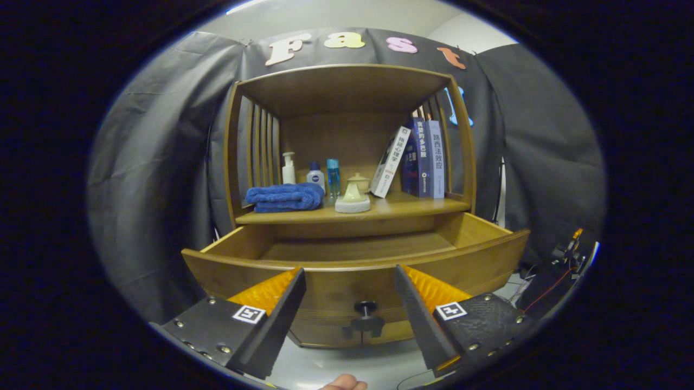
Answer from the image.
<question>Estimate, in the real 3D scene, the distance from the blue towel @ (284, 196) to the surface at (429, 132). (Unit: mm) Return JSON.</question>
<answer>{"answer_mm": 425}</answer>
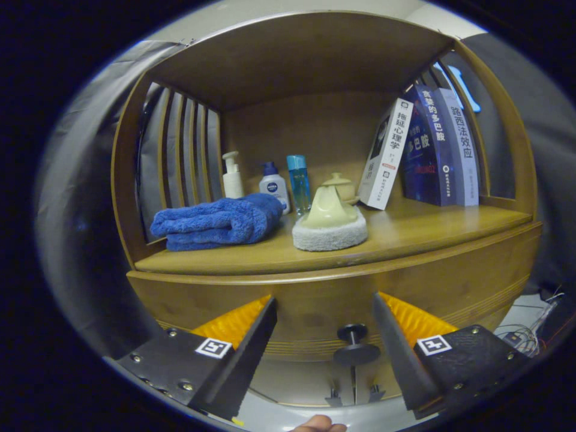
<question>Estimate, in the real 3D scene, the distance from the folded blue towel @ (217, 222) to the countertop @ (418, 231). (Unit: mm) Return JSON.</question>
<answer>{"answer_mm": 220}</answer>
